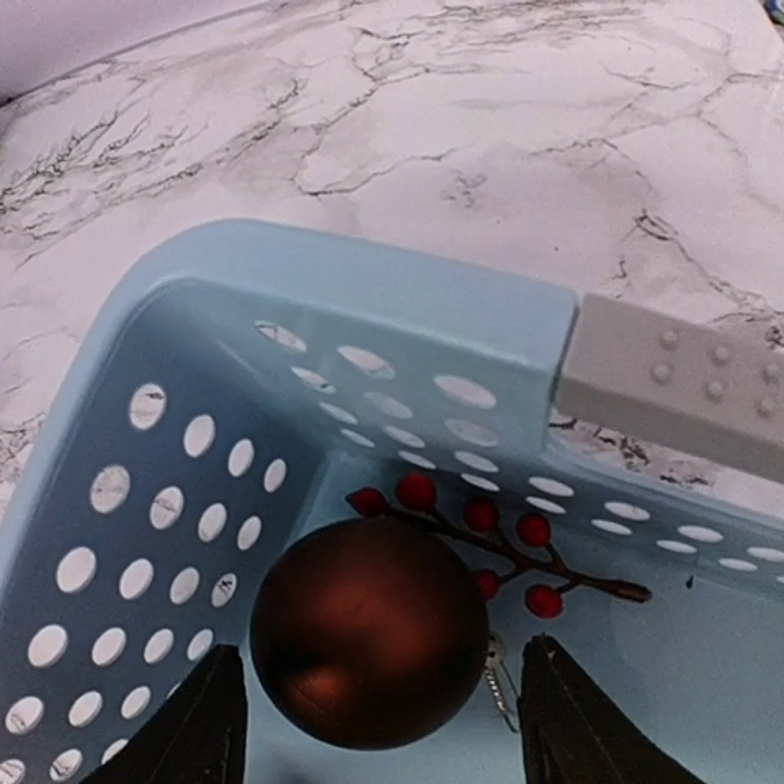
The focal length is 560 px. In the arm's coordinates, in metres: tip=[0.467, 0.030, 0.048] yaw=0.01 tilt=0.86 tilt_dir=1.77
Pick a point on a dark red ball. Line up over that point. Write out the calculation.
Dark red ball: at (368, 621)
Going straight down, the gripper lands at: (384, 673)
Error right in the image ≈ -0.001 m
Error up in the image ≈ 0.010 m
Image right, in the arm's axes = (cos(yaw), sin(yaw)) = (cos(0.01), sin(0.01)) = (1.000, 0.010)
Image up, in the arm's axes = (-sin(yaw), cos(yaw)) = (-0.010, 1.000)
Move = error right × image right + error up × image up = -0.001 × (1.000, 0.010) + 0.010 × (-0.010, 1.000) = (-0.001, 0.010) m
New position = tip + move = (0.467, 0.030) + (-0.001, 0.010) = (0.466, 0.040) m
Length of the move = √((-0.001)² + 0.010²) = 0.010 m
Lined up before moving (within 0.02 m)? 0.010 < 0.02, so yes
